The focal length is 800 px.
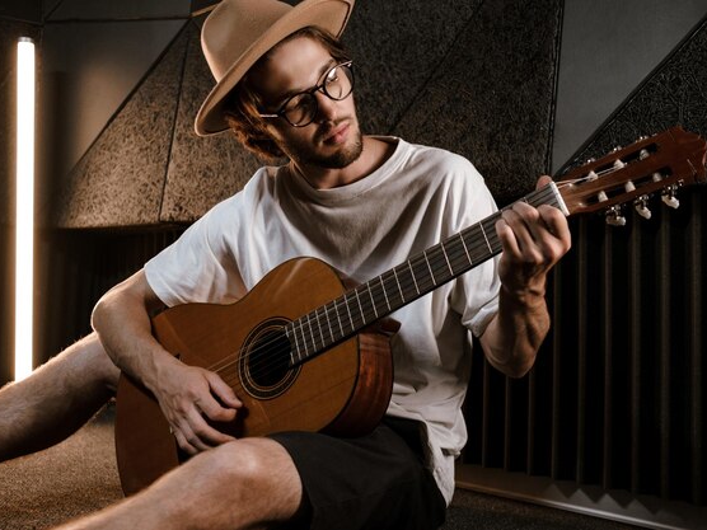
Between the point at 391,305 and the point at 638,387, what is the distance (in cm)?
102

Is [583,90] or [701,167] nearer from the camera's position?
[701,167]

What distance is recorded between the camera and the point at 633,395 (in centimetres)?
208

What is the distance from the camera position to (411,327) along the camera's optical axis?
1591 millimetres

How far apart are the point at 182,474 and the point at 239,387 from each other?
0.33 m

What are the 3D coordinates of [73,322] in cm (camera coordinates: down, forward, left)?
(28, 393, 137)

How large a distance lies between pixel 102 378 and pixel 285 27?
3.11ft

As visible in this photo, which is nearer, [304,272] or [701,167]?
[701,167]

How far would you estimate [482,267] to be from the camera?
5.05 feet

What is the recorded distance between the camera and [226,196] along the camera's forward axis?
3029 millimetres

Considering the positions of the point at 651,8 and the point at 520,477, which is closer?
the point at 651,8

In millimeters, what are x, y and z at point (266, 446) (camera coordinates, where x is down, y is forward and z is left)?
(289, 1276, 138)

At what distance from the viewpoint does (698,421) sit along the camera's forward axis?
1964mm

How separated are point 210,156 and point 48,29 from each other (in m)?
1.35

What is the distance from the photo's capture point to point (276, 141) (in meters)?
1.82

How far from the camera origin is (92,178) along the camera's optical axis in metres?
3.62

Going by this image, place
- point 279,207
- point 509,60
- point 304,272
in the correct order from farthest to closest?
point 509,60 → point 279,207 → point 304,272

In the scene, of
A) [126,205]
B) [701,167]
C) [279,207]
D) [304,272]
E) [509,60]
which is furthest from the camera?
[126,205]

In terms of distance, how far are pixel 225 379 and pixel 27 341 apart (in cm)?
223

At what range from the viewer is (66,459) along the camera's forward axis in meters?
2.74

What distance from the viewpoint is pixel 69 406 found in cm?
197

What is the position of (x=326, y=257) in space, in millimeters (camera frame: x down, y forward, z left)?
(-17, 1744, 59)

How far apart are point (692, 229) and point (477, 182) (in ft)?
2.26
